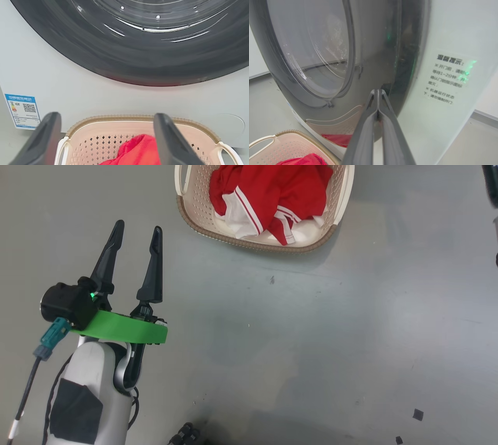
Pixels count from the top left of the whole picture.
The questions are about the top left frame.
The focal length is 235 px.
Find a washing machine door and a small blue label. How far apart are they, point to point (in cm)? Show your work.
Washing machine door: pixel (140, 57), depth ≈ 39.6 cm
Small blue label: pixel (23, 110), depth ≈ 53.1 cm
Offset across the image ≈ 26.8 cm
Depth offset = 53.1 - 39.6 = 13.5 cm
Total distance = sqrt(offset across the image^2 + depth offset^2) = sqrt(26.8^2 + 13.5^2) = 30.0 cm
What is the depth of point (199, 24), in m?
0.362
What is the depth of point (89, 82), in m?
0.470
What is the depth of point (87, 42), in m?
0.397
